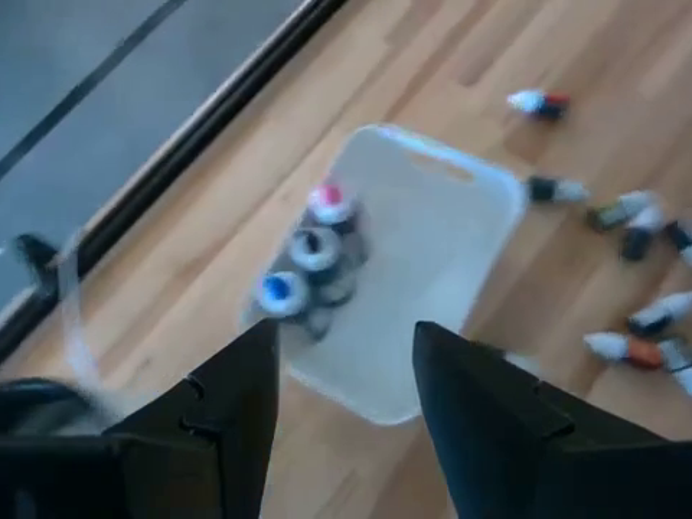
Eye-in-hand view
In the wrist camera's frame, what's the left/right, up/down and forward/back translation from the white cap seen at 607,343 to the bottle seen at 649,322? Answer in cm. Answer: right 2.9 / up 1.6 / back 0.3
Moving the bottle seen at 649,322 toward the white square tray seen at 441,199: up or down, as seen in the picture? Answer: up
With the gripper held fixed, is a leftward move what the white square tray seen at 441,199 needs to line up with it? Answer: Yes.
